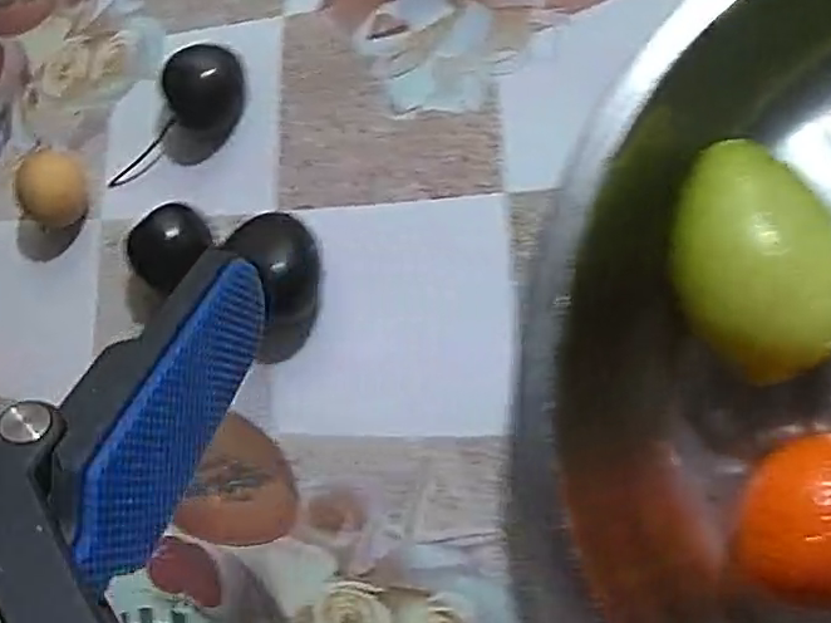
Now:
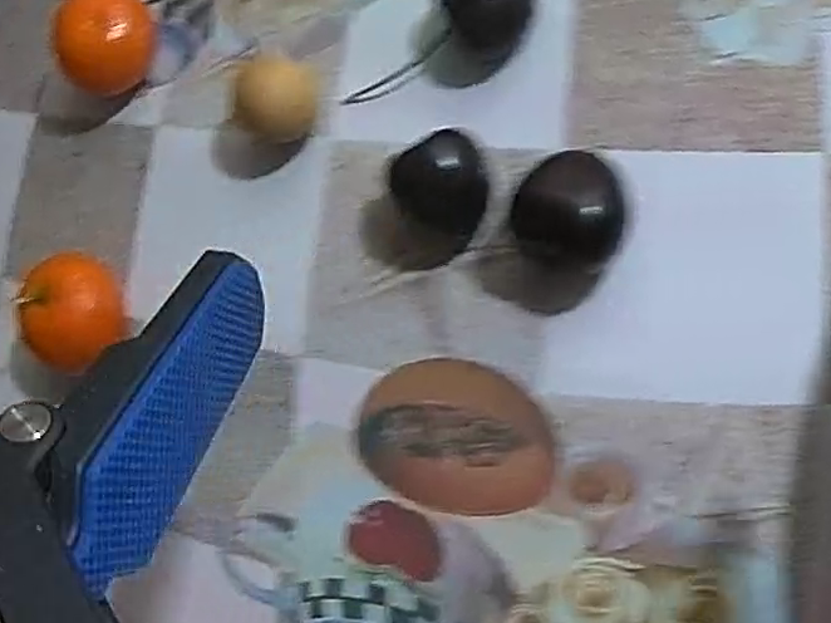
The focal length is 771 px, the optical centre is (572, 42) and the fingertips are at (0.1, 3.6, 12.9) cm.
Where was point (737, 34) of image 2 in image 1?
[420, 88]
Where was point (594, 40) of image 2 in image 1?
[296, 109]
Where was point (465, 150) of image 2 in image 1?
[188, 220]
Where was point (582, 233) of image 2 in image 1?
[275, 288]
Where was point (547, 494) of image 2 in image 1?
[294, 524]
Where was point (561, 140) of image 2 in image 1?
[272, 203]
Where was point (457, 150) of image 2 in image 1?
[180, 221]
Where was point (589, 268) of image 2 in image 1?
[287, 318]
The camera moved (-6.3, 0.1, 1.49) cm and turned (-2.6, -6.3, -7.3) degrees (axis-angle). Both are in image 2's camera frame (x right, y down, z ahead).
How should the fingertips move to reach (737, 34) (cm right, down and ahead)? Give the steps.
Same point in image 1: (420, 88)
Lens distortion: small
Without the rotation = (420, 88) rotated by (2.6, 6.3, 7.3) degrees = (504, 39)
Shift in x = 504 - 737 = -233 px
Pixels from centre = 504 - 572 = -68 px
Depth = (focal length * move right - pixels from centre * move ahead) / shift = (771 * (-6.3) - (-68) * 1.49) / (-233) = (-4857.3 - (-101.32)) / (-233) = -4755.98 / (-233) = 20.4 cm
Right of the camera = (x - centre x) * depth / focal length = (737 - 572) * 20.4 / 771 = 4.4 cm
Down from the camera = (y - centre y) * depth / focal length = (34 - 42) * 20.4 / 771 = -0.2 cm
From the fingertips = (right, down, depth) - fingertips = (4.4, -0.2, 20.4) - (0.1, 3.6, 12.9) = (4.3, -3.8, 7.5) cm
If I closed now, would that point be between the fingertips? no
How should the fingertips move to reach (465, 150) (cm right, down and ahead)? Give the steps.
Same point in image 1: (188, 220)
Lens distortion: too large to triangulate
Depth ≈ 18.2 cm
Right of the camera = (x - centre x) * depth / focal length = (465 - 572) * 18.2 / 771 = -2.5 cm
Down from the camera = (y - centre y) * depth / focal length = (150 - 42) * 18.2 / 771 = 2.5 cm
From the fingertips = (right, down, depth) - fingertips = (-2.5, 2.5, 18.2) - (0.1, 3.6, 12.9) = (-2.6, -1.1, 5.3) cm
If I closed now, would that point be between the fingertips? no
